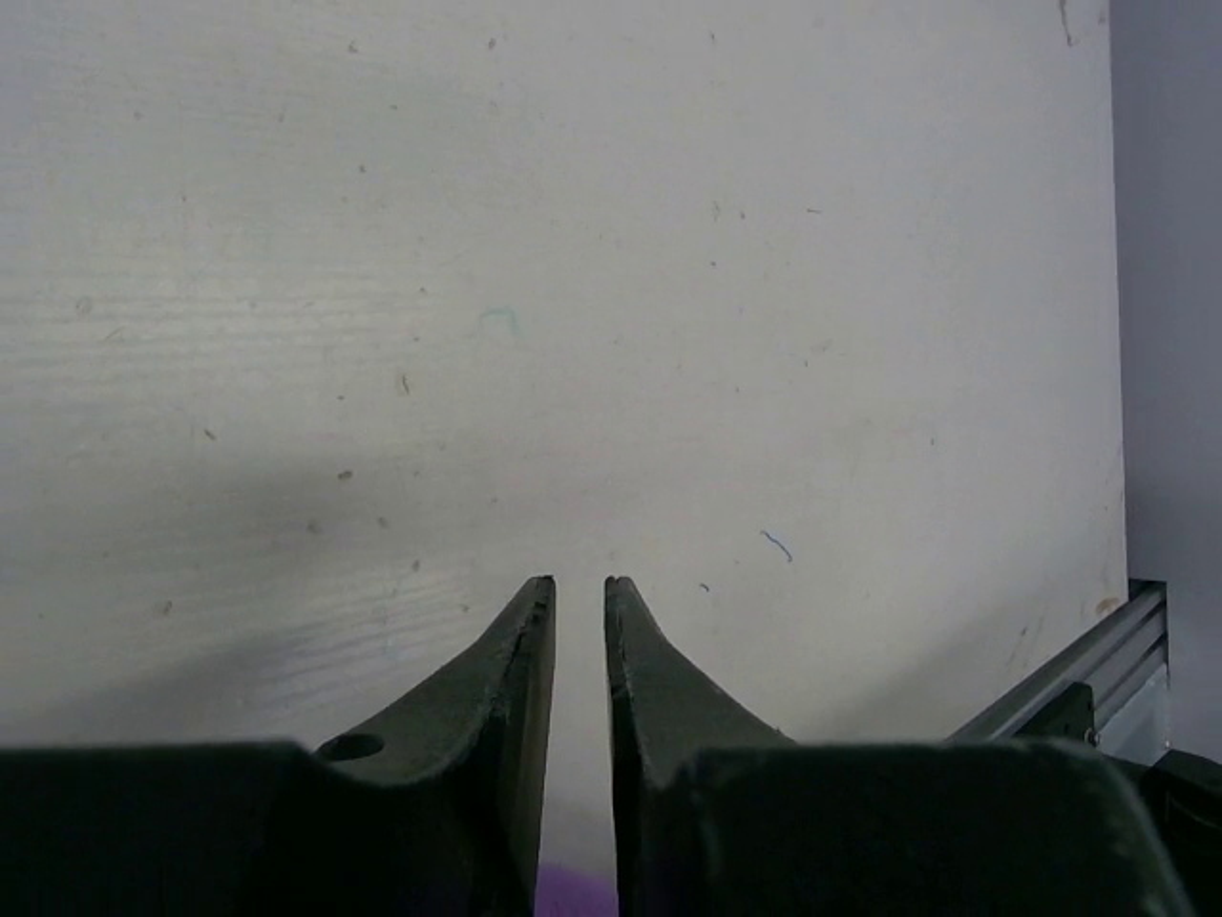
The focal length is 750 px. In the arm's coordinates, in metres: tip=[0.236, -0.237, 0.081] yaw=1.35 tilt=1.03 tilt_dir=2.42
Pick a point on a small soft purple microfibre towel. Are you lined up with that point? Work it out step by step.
Small soft purple microfibre towel: at (558, 883)
Where the gripper would land if it went straight down: (423, 553)
Error right in the image: about 0.047 m
Error up in the image: about -0.107 m
Image right, in the arm's axes = (cos(yaw), sin(yaw)) = (cos(1.35), sin(1.35)) = (0.219, 0.976)
Image up, in the arm's axes = (-sin(yaw), cos(yaw)) = (-0.976, 0.219)
Move = error right * image right + error up * image up = 0.047 * (0.219, 0.976) + (-0.107) * (-0.976, 0.219) = (0.115, 0.022) m
New position = tip + move = (0.236, -0.237) + (0.115, 0.022) = (0.351, -0.215) m
Distance to move = sqrt(0.115^2 + 0.022^2) = 0.117 m
Lined up (within 0.02 m)? 0.117 >= 0.02, so no
